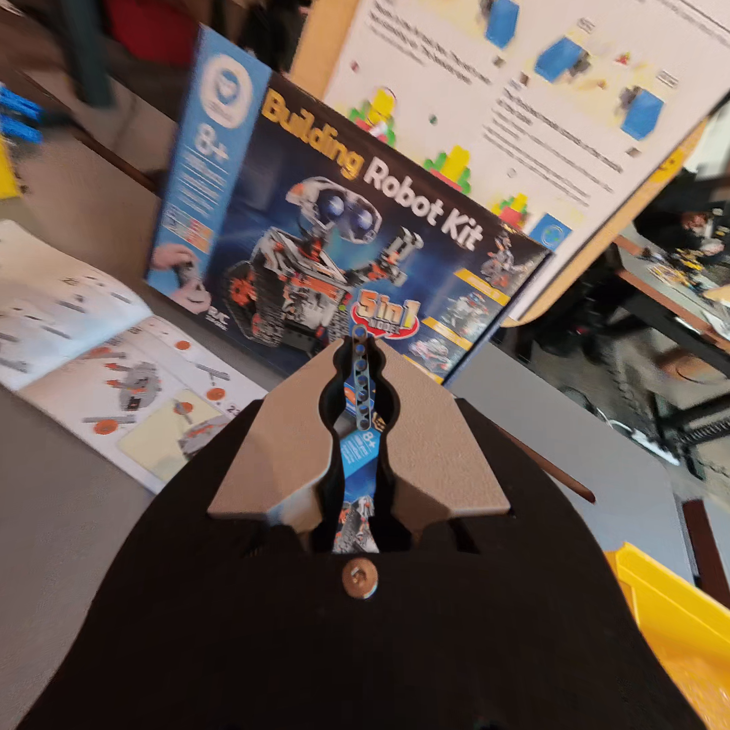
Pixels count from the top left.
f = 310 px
**Question:** depth of point (10, 111)
**Answer:** 4.0 in

**Question:** Find how much deeper point (607, 483) is than point (588, 59) in this image.
**Answer:** 8.3 in

**Question:** What's the distance from my viewpoint to point (710, 657)?
**Answer:** 11.6 in

**Question:** How distant is point (256, 26) from point (10, 111)?
**Answer:** 107.5 in

**Question:** Does point (256, 26) appear closer to the camera than point (136, 100) in this picture?
**Answer:** no

